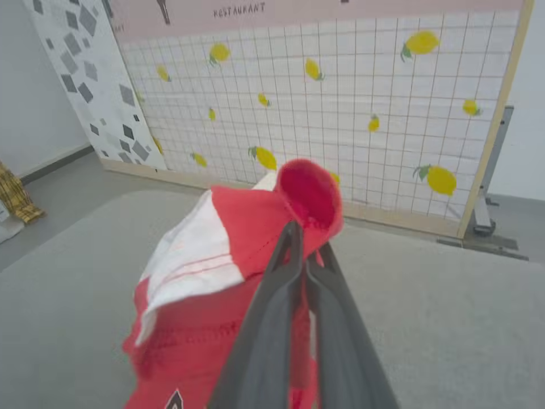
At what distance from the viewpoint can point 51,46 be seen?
1249 mm

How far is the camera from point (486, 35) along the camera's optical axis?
0.548m

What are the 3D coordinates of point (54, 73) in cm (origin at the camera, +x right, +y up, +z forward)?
(-122.3, 73.6, 162.6)

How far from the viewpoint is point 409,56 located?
2.099 ft

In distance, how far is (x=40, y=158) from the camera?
1710 millimetres

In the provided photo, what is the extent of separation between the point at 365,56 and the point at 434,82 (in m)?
0.180

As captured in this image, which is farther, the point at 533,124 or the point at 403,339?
the point at 533,124

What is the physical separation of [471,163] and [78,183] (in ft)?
5.888

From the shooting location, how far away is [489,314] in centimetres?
27.5

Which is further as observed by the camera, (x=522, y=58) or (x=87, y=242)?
(x=522, y=58)

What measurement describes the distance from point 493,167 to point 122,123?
56.97 inches

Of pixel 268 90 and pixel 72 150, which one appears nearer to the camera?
pixel 268 90

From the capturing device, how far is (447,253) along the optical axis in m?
0.357

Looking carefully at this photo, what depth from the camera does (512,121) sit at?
0.704m

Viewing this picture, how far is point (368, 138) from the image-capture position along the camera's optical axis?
0.801 metres

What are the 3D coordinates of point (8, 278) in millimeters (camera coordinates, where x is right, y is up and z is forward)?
(-417, -117, 461)

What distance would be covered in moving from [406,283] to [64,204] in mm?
1597
